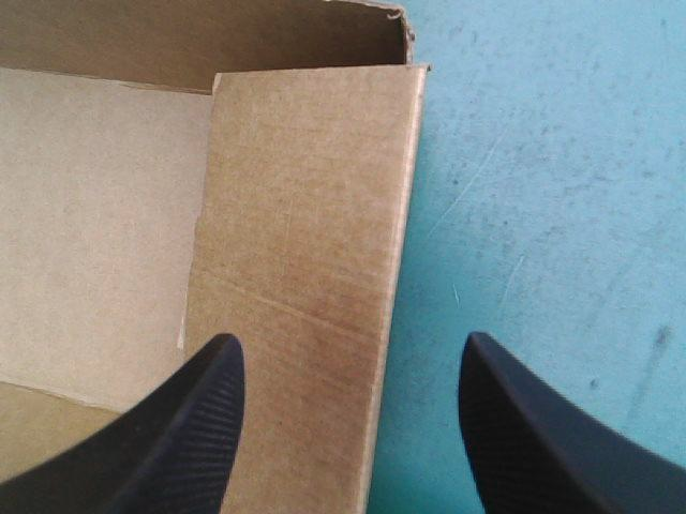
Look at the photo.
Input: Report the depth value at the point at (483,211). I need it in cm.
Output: Roughly 26.2 centimetres
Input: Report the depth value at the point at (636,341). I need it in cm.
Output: Roughly 25.1 centimetres
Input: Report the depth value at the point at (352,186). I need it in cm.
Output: Roughly 17.3 centimetres
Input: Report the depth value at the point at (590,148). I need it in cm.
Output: Roughly 25.3 centimetres
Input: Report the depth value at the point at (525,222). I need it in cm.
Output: Roughly 25.9 centimetres
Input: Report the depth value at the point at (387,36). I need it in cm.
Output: Roughly 18.5 centimetres
